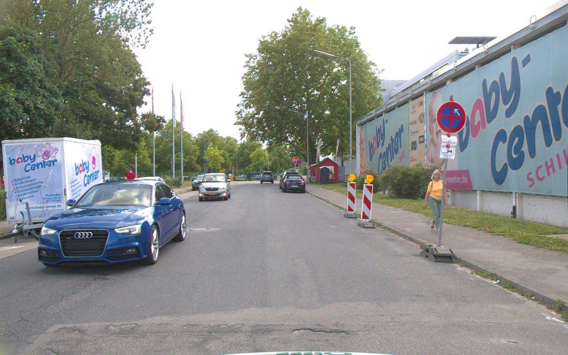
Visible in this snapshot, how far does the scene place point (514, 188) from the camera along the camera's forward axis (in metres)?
21.0

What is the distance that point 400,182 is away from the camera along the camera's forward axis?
25.0 m

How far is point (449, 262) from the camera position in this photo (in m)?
8.64

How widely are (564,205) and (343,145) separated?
48340mm

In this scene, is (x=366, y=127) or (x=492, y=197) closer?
(x=492, y=197)

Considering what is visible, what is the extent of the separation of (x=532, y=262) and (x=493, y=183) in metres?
16.0

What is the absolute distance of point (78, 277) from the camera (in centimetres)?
736

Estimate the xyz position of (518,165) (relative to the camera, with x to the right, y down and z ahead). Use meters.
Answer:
(9.96, -0.37, 20.72)

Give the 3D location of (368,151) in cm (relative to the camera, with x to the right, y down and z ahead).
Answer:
(836, -231, 5017)

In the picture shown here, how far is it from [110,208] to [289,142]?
60.6 metres

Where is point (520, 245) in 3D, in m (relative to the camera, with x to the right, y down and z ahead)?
(4.75, 1.38, 9.79)

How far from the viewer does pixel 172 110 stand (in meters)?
58.0

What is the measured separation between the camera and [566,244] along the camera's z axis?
9966mm

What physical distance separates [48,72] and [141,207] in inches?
1079

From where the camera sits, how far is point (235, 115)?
71.7 m

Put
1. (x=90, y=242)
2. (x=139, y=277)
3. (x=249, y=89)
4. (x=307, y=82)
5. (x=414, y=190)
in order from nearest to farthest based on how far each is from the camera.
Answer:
1. (x=139, y=277)
2. (x=90, y=242)
3. (x=414, y=190)
4. (x=307, y=82)
5. (x=249, y=89)

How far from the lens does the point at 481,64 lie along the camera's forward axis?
970 inches

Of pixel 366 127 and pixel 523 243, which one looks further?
pixel 366 127

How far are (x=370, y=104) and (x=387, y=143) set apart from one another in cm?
1979

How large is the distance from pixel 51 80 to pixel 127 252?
29.7 m

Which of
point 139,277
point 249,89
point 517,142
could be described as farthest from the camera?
point 249,89

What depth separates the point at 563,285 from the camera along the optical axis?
647 centimetres

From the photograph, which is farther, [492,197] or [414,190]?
[414,190]
